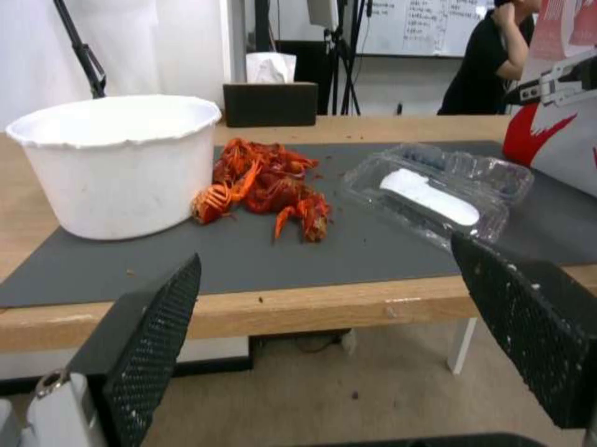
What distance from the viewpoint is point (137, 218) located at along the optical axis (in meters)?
0.33

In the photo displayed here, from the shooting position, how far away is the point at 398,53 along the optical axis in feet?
8.66

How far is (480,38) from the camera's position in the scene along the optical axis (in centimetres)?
173.4

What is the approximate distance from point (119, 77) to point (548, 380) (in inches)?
36.67

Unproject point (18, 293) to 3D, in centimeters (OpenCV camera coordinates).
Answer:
(-25.2, 4.6, 27.1)

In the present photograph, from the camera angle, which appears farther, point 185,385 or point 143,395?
point 185,385

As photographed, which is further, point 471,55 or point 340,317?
point 471,55

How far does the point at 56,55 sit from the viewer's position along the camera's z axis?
0.74 metres

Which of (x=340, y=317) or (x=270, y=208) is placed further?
(x=270, y=208)

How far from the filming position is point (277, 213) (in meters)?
0.40

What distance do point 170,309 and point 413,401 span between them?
4.011 feet

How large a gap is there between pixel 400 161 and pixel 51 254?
451 millimetres

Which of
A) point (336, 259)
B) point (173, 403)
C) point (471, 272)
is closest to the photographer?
point (471, 272)

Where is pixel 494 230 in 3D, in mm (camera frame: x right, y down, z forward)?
(231, 4, 354)

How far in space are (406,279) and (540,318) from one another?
23.1 centimetres

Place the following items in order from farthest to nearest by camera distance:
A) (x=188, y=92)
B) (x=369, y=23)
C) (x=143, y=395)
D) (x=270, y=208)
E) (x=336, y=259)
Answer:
(x=369, y=23) > (x=188, y=92) > (x=270, y=208) > (x=336, y=259) > (x=143, y=395)

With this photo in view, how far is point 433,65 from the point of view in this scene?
9.711ft

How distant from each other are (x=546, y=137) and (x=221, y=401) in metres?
1.09

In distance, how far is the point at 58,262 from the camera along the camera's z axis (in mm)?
307

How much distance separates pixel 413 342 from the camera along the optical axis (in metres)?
1.32

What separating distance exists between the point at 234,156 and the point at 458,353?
1.11 metres

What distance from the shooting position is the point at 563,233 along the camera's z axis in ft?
1.20

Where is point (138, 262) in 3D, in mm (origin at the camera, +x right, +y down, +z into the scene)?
(-165, 28, 311)
